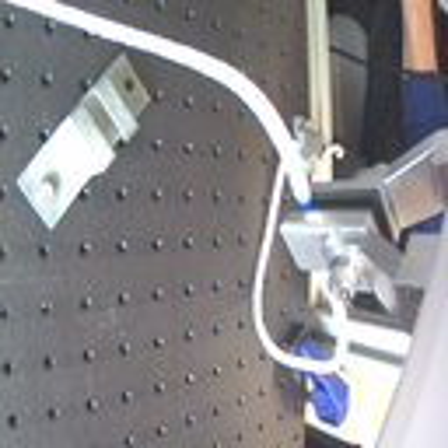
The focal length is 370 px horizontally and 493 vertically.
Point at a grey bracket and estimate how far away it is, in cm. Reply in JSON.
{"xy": [82, 148], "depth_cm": 19.3}
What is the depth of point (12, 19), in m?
0.182
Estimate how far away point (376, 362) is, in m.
0.316
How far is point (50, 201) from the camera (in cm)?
19.8
